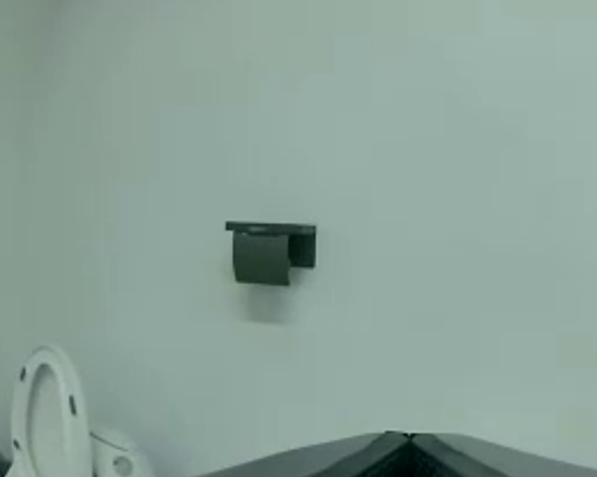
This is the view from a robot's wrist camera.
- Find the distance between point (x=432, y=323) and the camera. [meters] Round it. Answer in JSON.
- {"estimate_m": 0.75}
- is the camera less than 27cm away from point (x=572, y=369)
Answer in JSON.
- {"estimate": false}
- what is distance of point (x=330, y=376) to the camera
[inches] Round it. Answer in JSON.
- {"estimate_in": 33}
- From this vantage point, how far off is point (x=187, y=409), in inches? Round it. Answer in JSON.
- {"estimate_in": 39}
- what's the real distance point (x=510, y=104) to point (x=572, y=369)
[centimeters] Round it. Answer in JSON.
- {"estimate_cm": 67}
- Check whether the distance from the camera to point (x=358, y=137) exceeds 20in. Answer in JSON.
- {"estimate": true}
